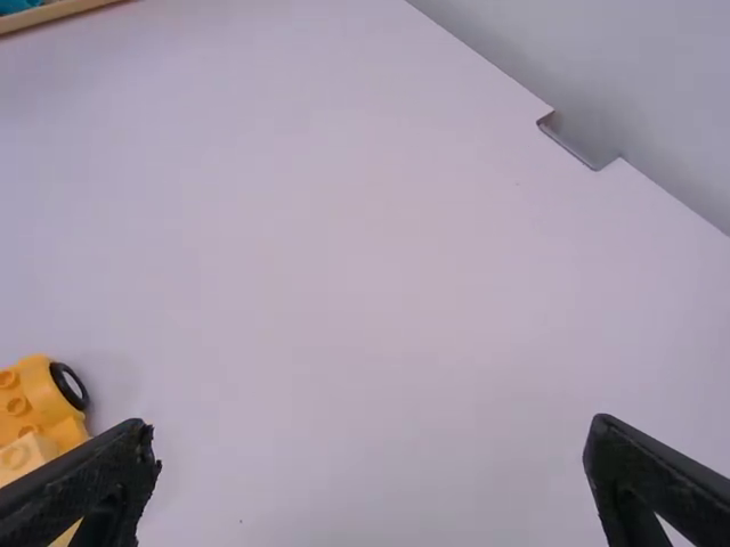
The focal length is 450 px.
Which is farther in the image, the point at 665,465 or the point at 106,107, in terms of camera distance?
the point at 106,107

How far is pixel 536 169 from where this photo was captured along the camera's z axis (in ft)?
1.109

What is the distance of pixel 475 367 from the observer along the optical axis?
0.255m

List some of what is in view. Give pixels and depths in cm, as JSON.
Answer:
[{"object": "taxi", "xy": [45, 400], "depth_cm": 20.4}]

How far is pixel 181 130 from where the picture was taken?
0.336 metres

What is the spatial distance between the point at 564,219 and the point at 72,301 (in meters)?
0.322

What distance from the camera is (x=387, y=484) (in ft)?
0.727

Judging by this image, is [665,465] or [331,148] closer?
[665,465]

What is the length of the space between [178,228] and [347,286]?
118mm

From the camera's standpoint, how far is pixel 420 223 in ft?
0.999

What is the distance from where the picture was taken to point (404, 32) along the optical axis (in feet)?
1.369

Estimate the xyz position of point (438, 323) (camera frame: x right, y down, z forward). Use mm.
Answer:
(43, 26, 268)

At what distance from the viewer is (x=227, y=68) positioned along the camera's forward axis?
1.232 feet

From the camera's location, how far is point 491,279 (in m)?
0.286

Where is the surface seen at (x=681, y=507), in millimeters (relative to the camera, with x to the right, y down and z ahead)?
(47, 34, 66)

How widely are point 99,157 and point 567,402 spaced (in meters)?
0.348

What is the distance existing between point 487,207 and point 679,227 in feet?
0.459
